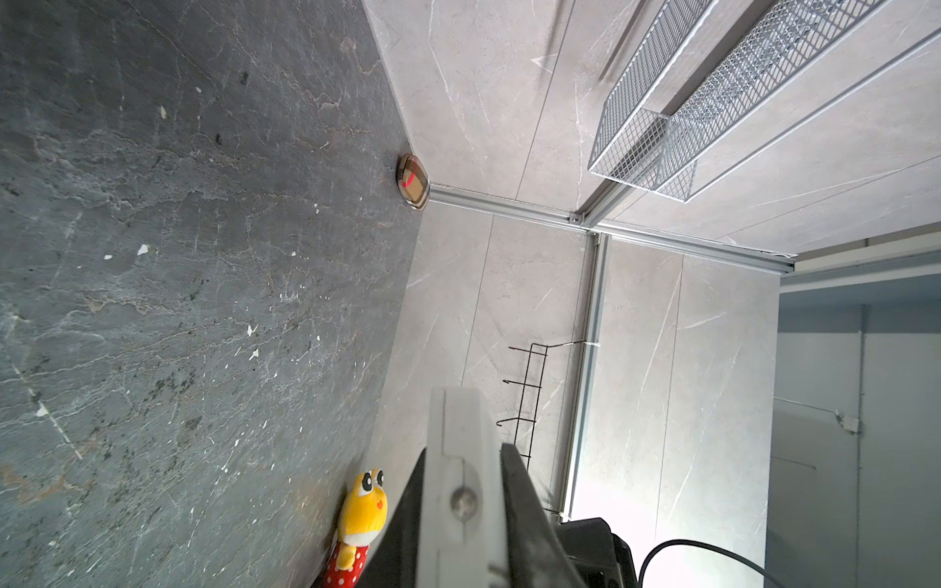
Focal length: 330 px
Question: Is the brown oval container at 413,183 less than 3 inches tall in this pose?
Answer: yes

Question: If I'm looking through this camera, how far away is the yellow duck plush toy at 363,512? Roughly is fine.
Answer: 23 inches

